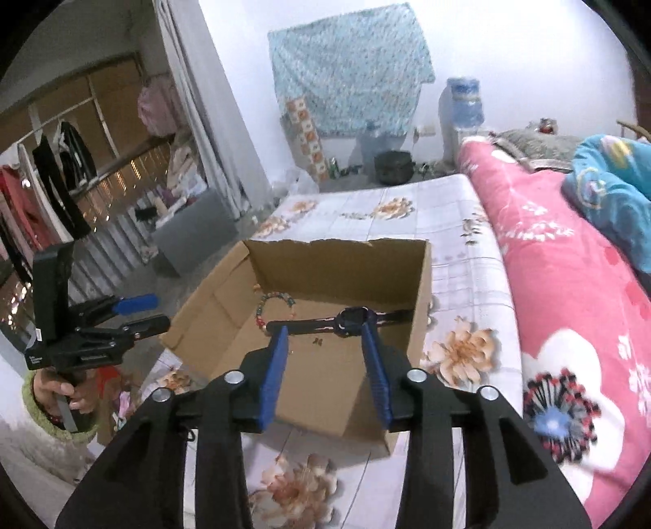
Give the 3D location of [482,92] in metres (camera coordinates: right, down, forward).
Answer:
(1.190, -1.310, 1.227)

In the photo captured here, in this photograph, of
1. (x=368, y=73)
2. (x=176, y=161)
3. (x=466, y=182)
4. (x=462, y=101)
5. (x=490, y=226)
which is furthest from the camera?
(x=176, y=161)

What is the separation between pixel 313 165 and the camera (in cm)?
202.8

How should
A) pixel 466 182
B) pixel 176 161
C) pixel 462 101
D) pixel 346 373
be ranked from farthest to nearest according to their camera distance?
pixel 176 161, pixel 462 101, pixel 466 182, pixel 346 373

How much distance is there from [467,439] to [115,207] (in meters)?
2.86

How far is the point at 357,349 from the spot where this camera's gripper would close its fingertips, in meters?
0.21

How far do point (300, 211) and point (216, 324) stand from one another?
0.44 meters

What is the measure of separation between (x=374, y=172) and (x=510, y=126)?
1.25 metres

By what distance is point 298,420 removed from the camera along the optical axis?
25.9cm

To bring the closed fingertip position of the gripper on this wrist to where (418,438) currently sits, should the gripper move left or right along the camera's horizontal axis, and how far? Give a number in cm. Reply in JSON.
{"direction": "right", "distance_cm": 2.4}

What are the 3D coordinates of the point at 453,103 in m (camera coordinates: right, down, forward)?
(0.955, -1.210, 1.345)

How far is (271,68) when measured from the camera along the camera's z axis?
1.67 meters

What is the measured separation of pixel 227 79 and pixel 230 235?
1.19m

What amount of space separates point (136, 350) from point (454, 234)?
5.644 ft

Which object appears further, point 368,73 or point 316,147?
point 316,147

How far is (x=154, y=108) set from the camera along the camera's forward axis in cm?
171.7

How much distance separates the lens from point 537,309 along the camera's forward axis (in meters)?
0.23

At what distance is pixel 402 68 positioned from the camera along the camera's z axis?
138.7cm

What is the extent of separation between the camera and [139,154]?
76.82 inches

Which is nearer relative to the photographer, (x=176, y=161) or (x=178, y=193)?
(x=178, y=193)

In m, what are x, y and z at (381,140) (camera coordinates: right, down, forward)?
(0.482, -1.045, 1.817)

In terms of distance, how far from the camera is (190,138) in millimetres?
1728

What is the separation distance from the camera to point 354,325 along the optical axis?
33.4 cm

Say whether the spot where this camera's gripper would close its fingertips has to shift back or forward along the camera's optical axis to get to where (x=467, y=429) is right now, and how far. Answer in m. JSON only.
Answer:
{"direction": "back", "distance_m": 0.071}

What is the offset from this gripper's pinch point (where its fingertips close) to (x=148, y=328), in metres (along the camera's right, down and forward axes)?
(-0.165, 0.020, 0.061)

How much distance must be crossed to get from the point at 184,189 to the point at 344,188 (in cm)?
124.0

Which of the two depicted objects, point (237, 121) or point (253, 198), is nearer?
point (237, 121)
